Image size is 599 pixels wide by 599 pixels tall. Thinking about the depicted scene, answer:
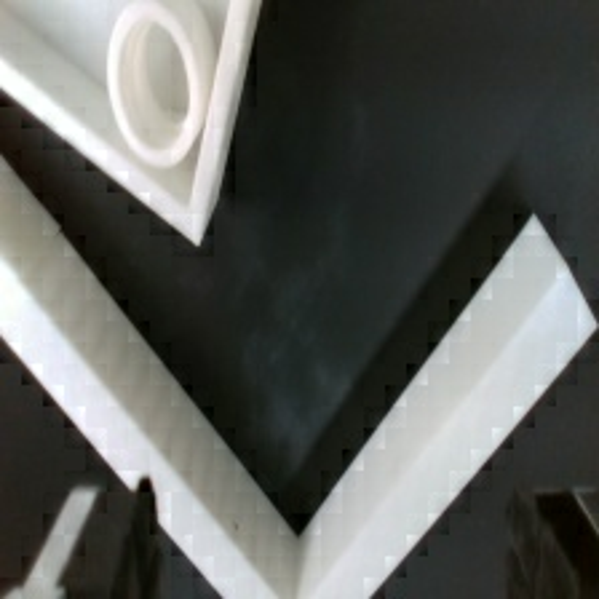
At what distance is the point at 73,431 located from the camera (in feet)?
0.733

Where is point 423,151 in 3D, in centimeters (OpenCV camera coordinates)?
(4.9, -3.3, 17.4)

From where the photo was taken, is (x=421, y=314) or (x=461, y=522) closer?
(x=421, y=314)

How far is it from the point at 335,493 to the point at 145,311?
107mm

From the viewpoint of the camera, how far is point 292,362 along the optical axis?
0.668 ft

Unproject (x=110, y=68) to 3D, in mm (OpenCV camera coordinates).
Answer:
(-66, -44, 145)

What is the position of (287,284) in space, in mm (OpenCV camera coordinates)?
(-8, -3, 193)

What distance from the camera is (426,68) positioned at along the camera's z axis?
0.166 m

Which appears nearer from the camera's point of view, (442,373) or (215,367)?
(442,373)

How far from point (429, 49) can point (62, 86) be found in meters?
0.139

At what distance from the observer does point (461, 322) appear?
0.186 metres

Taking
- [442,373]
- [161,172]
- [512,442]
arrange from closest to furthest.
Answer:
[161,172], [442,373], [512,442]

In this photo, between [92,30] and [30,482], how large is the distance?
15.1 cm

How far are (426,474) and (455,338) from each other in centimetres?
3.6

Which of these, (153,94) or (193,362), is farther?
(193,362)

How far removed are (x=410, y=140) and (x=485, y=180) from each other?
0.107ft

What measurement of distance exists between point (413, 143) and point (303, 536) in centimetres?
12.9

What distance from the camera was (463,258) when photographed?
18.3cm

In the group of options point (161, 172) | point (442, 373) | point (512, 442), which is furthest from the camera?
point (512, 442)

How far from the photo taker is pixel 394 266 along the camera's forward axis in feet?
0.612

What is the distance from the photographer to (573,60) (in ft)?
0.530

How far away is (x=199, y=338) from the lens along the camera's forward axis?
20.4 cm

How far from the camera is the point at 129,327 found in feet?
0.656
